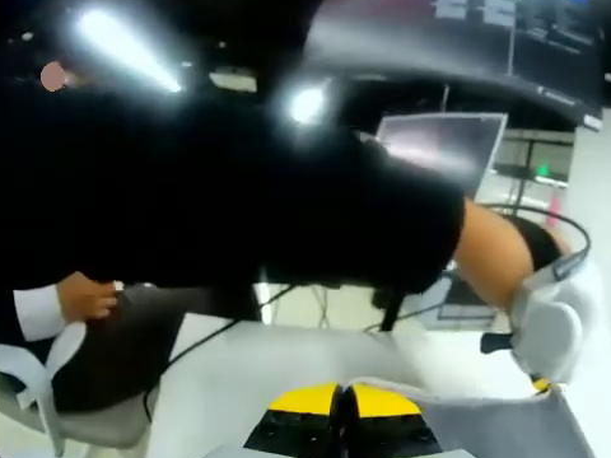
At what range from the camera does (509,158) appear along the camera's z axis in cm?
295.3

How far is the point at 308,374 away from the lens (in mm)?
265

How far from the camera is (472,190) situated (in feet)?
1.036

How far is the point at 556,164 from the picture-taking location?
2171 mm

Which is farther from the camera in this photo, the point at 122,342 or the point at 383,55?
the point at 383,55

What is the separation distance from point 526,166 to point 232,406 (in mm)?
3997

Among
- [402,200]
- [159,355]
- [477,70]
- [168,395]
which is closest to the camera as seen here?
[402,200]

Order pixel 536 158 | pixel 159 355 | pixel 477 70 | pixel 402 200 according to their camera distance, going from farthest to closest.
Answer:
pixel 536 158 > pixel 477 70 > pixel 159 355 > pixel 402 200

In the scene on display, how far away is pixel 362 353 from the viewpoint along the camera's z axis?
32.3 centimetres

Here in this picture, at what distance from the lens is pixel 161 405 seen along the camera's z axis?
174 mm

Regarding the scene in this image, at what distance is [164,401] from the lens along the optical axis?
180 mm

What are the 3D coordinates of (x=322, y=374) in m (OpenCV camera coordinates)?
(0.016, 0.160, 0.268)

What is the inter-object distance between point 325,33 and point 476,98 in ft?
1.111

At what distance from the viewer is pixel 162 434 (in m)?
0.146

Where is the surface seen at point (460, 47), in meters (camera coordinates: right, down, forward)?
(0.242, -0.319, 0.325)

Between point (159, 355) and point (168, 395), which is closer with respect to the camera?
point (168, 395)

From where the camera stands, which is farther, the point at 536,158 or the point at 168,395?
the point at 536,158

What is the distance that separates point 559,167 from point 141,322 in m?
3.846

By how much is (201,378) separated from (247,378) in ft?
0.156

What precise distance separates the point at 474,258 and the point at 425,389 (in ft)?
0.637

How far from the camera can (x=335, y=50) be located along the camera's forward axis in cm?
47.5

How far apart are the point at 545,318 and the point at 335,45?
0.577 meters

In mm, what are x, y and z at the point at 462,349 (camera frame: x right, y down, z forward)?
(260, 197, 364)
